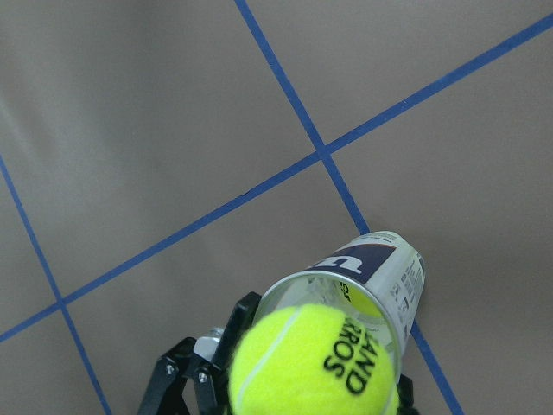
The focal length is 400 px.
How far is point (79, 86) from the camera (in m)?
0.494
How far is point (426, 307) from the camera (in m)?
0.376
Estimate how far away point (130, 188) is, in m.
0.479
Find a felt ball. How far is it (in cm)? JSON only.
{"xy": [308, 359], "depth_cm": 13.4}
